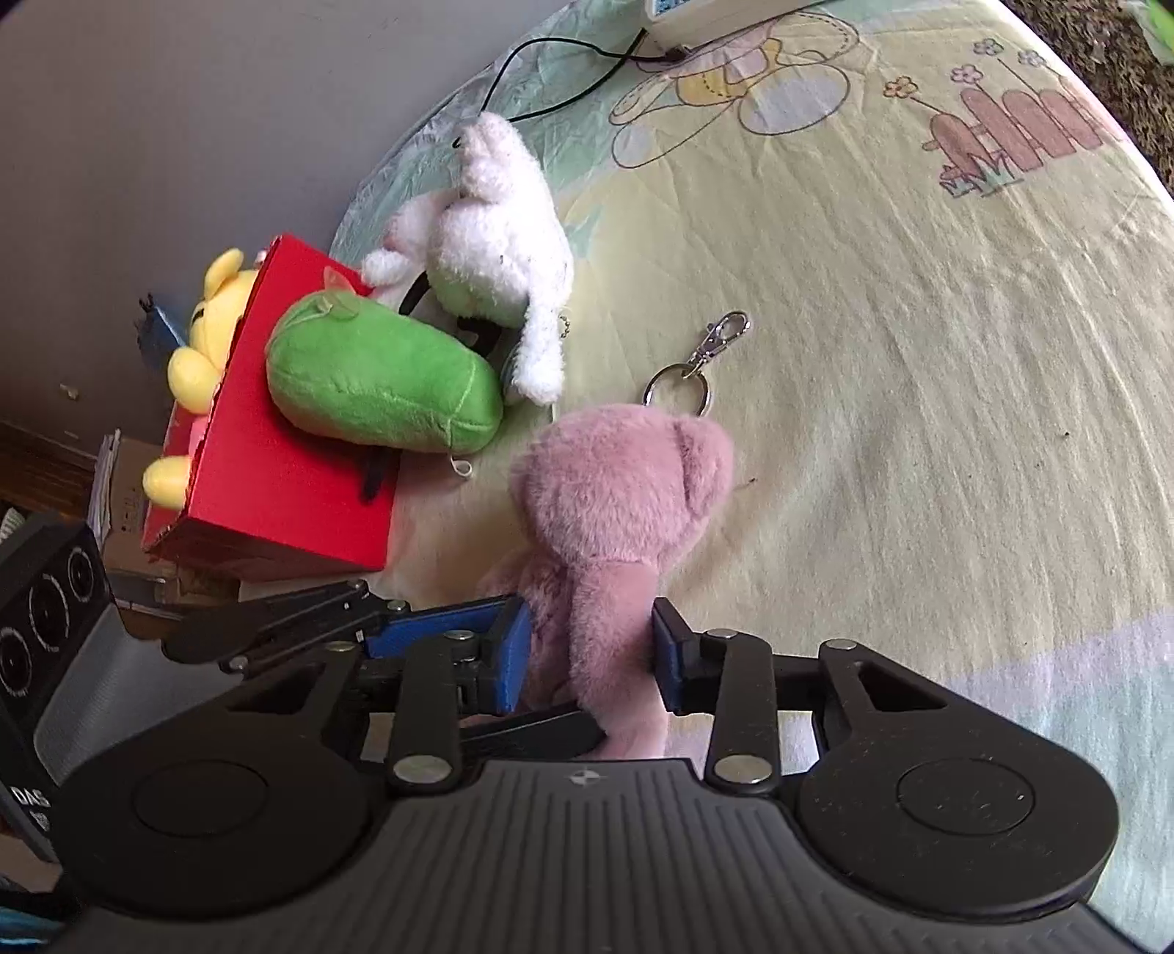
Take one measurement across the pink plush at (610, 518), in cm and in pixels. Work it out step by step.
True span ≈ 9.2 cm
Edge pixels: (565, 700), (638, 406)
Span in pixels = √((638 - 565)² + (700 - 406)²) = 303 px
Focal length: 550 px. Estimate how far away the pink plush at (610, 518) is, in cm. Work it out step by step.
Depth = focal length × true span / span in pixels = 550 × 9.2 / 303 = 16.7 cm
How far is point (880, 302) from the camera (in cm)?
17.1
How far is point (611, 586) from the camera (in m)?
0.150
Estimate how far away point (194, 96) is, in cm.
48.6
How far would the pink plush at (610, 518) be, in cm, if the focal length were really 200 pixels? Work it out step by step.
Depth = focal length × true span / span in pixels = 200 × 9.2 / 303 = 6.1 cm
